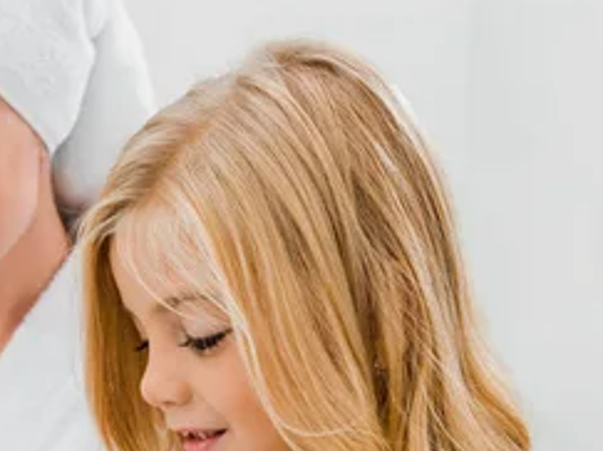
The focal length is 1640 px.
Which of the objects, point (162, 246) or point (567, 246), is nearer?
point (162, 246)

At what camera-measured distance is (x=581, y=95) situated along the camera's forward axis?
1655mm

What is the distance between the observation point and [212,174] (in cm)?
104

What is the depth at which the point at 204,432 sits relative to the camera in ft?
3.51

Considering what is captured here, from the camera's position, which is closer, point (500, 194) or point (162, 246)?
point (162, 246)

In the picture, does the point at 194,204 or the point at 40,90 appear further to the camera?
the point at 40,90

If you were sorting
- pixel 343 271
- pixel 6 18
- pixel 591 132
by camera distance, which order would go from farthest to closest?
pixel 591 132 > pixel 6 18 > pixel 343 271

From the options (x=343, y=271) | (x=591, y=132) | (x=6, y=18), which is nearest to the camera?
(x=343, y=271)

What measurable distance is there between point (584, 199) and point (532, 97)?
0.12 m

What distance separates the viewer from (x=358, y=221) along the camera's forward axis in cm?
104

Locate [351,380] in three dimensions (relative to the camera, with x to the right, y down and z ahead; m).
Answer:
(0.03, 0.10, 1.03)

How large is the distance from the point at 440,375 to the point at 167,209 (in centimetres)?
20

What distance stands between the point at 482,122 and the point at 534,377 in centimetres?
27

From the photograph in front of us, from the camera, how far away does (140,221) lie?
1066 mm

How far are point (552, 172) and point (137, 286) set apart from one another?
2.37ft

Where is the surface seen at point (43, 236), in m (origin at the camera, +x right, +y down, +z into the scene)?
(-0.21, 0.01, 1.35)

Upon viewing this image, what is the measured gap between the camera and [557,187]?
1681 millimetres

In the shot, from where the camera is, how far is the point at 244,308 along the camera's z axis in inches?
39.7

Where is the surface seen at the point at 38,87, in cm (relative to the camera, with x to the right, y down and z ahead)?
(-20, -11, 128)

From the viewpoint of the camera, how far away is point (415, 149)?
1059 millimetres

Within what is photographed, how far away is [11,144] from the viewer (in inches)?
50.7

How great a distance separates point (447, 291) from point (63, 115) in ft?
1.30

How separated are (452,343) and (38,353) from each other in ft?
1.41
